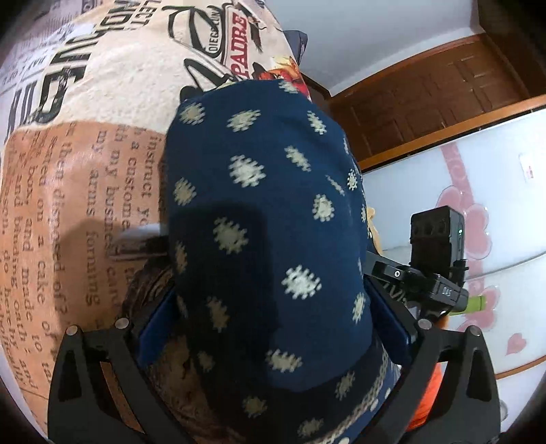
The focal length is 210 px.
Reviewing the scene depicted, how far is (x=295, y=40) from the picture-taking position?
34.23 inches

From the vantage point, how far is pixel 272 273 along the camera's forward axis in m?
0.064

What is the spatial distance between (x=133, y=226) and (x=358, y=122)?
6.012ft

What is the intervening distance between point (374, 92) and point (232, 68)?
1688mm

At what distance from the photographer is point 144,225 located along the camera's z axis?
92mm

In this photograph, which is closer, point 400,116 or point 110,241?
point 110,241

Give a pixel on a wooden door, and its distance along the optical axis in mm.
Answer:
(427, 102), 1079 mm

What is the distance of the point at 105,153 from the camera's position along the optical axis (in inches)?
2.98

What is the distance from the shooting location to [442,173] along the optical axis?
0.739 metres

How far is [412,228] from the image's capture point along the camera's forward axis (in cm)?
23.8

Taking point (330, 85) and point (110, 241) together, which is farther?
point (330, 85)

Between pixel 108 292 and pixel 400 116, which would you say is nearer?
pixel 108 292

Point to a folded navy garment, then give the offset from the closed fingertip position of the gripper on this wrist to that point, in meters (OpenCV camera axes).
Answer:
(266,205), offset (-0.002, -0.040, -0.063)

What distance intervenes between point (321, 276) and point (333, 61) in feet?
5.920

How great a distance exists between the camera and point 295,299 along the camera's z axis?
6.4 cm

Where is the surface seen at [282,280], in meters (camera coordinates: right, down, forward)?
(0.003, 0.019, 0.064)

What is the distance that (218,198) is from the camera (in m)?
0.069

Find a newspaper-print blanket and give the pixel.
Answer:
[85, 171]

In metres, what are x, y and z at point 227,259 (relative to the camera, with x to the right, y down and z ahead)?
(-0.015, 0.013, 0.068)

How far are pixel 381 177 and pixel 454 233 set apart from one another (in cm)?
92.0
